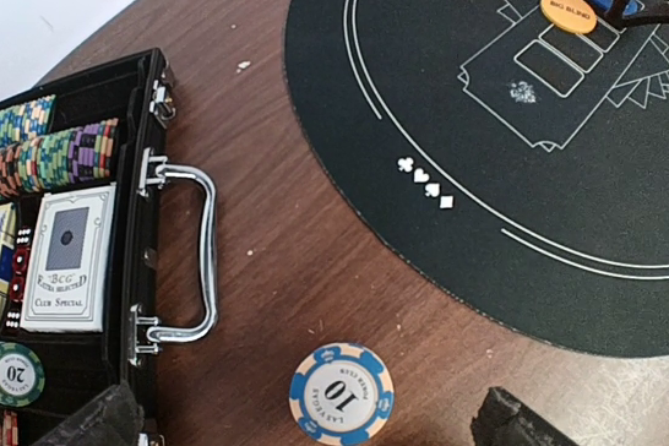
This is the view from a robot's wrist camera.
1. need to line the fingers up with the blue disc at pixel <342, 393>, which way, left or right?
Right
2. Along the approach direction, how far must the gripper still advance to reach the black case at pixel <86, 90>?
22.5 cm
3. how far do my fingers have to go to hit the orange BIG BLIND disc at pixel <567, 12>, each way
Right: 20.6 cm, then up: 11.8 cm, then forward: 23.4 cm
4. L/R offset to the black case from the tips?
Left: 16.9 cm
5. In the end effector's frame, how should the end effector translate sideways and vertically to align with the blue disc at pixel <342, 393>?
Right: 1.3 cm, then down: 3.9 cm
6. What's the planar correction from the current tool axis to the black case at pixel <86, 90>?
Left: 16.9 cm, then up: 5.1 cm
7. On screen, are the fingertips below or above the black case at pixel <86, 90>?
Below
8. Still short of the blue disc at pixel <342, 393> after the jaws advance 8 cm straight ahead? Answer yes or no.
No
